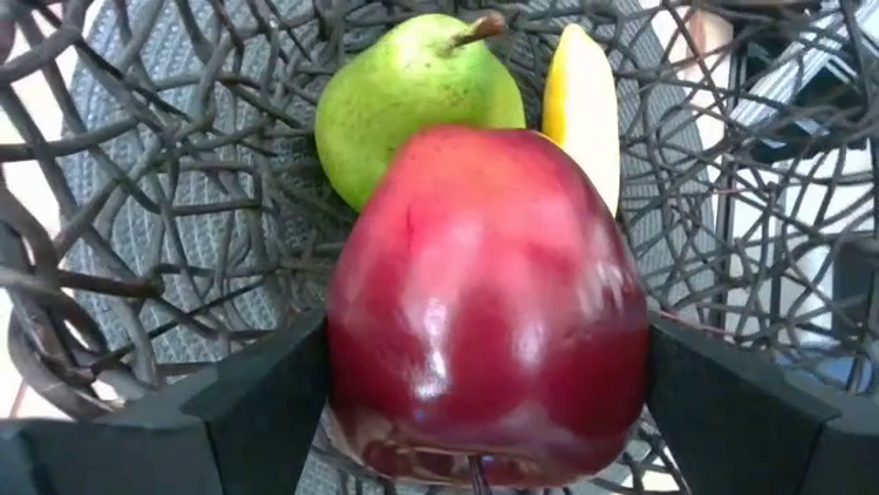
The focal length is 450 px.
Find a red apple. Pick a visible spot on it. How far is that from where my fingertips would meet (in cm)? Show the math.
Where the fingertips would meet: at (484, 330), depth ≈ 11.0 cm
Red apple: at (486, 304), depth ≈ 8.7 cm
Ahead = object depth − fingertip depth = 8.7 − 11.0 = -2.3 cm
Right of the fingertips ≈ -0.2 cm
Down from the fingertips ≈ -0.9 cm
Straight-line distance = √(ahead² + right² + down²) = √((-2.3)² + (-0.2)² + (-0.9)²) = 2.5 cm
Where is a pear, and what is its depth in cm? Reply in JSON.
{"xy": [429, 80], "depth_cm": 12.8}
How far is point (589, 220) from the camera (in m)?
0.096
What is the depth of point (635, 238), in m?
0.258
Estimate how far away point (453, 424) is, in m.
0.089
